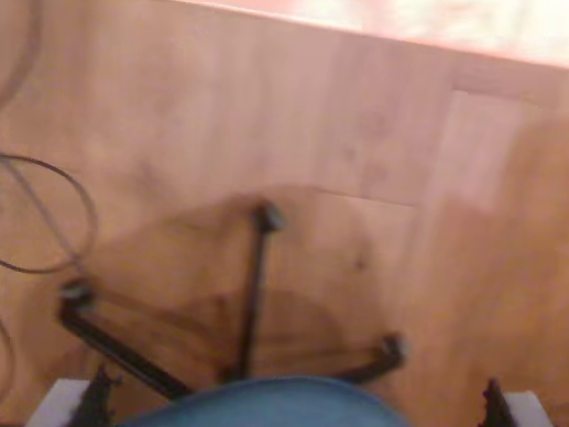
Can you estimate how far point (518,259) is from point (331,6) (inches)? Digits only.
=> 25.0
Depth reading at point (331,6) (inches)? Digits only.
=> 13.8
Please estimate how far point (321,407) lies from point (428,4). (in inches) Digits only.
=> 9.4
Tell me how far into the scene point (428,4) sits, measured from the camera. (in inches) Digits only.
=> 13.9
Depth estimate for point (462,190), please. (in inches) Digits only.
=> 33.2
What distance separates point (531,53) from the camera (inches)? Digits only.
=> 14.5
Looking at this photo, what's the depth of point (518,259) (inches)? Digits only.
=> 35.1
